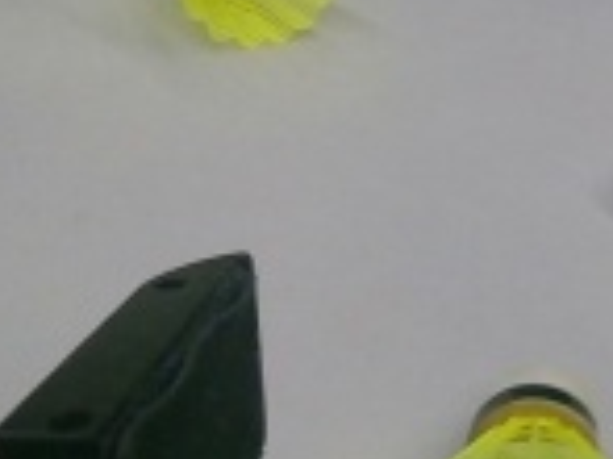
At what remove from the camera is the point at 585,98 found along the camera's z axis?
0.322 meters

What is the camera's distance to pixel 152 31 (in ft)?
1.024

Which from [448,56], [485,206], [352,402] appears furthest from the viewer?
[448,56]

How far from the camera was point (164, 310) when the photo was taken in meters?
0.088

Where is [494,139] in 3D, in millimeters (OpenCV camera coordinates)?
(61, -29, 292)

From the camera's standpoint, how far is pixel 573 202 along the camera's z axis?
271 mm

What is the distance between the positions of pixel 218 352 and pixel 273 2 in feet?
0.830

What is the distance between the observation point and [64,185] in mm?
248

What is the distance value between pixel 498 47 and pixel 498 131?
0.195 feet

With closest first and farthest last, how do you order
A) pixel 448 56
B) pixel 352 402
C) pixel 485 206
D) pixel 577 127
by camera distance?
1. pixel 352 402
2. pixel 485 206
3. pixel 577 127
4. pixel 448 56

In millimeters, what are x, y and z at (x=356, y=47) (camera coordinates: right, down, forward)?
(19, -64, 325)

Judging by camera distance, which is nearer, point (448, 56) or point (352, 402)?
point (352, 402)

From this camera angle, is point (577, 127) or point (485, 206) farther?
point (577, 127)

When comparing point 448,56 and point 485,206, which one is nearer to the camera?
point 485,206

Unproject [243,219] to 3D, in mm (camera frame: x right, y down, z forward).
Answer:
(-15, -3, 246)

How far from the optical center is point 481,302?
0.232 m

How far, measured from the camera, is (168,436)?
0.077 meters

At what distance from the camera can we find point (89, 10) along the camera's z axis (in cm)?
31.7

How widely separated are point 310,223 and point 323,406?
63 mm

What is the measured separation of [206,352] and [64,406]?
15mm

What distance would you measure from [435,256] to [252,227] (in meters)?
0.049

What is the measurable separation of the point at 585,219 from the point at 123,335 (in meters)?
0.208

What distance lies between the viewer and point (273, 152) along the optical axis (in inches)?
10.65
